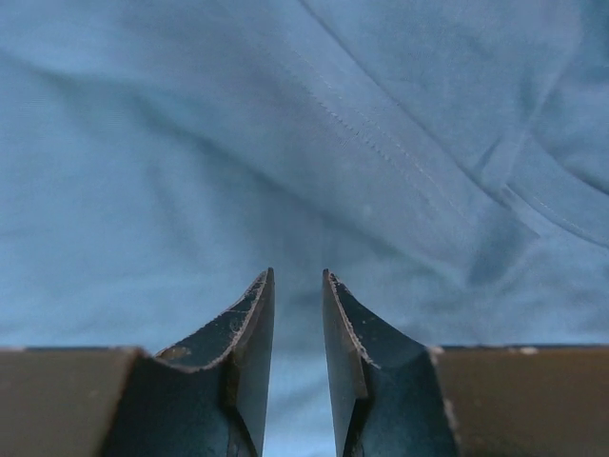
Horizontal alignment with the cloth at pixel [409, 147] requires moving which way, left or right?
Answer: Right.
